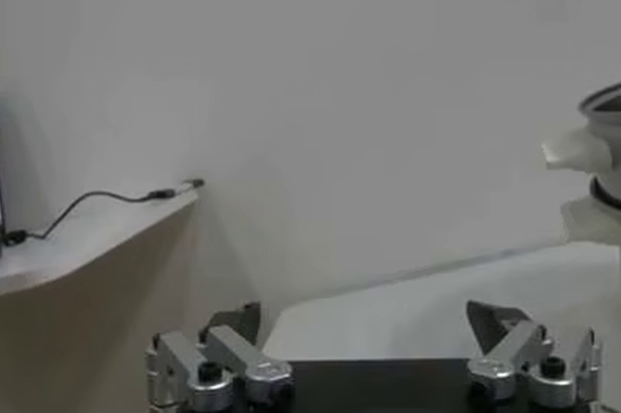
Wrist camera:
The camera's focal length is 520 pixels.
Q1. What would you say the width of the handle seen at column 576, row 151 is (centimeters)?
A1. I'd estimate 4.8 centimeters.

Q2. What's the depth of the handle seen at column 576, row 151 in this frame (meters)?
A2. The camera is 0.390 meters from the handle seen at column 576, row 151.

